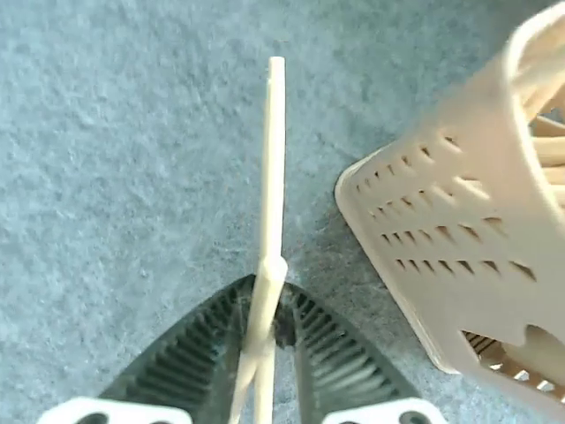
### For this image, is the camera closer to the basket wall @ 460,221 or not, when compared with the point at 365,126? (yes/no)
Yes

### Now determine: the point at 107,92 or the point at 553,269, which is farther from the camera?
The point at 107,92

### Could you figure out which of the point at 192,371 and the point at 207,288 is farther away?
The point at 207,288

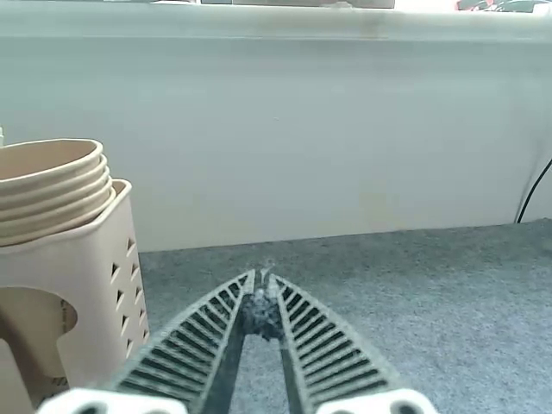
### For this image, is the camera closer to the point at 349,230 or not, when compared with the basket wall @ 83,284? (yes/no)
No

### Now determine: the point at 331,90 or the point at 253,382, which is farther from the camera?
The point at 331,90

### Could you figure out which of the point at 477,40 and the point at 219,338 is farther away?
The point at 477,40

